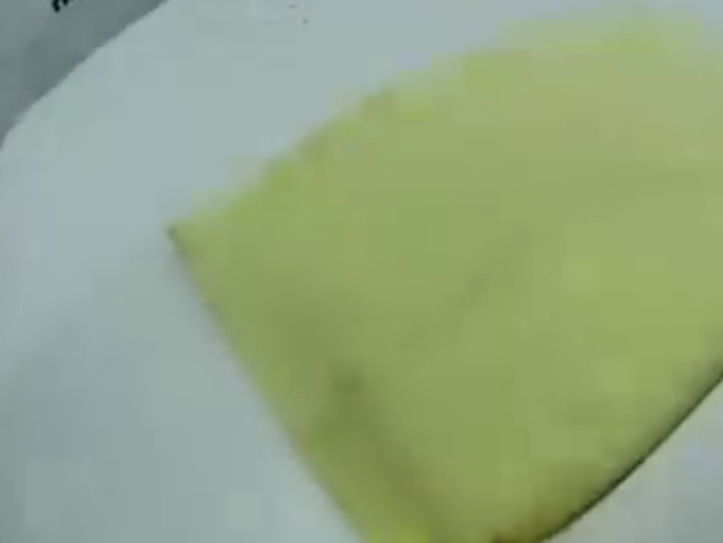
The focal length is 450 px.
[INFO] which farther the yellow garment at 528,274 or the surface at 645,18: the surface at 645,18
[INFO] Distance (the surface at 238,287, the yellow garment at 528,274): 114 mm
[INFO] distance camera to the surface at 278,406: 150 mm
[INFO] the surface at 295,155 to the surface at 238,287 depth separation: 47 mm
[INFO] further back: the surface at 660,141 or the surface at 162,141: the surface at 162,141
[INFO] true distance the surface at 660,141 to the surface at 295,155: 180 mm
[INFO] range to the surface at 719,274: 127 mm
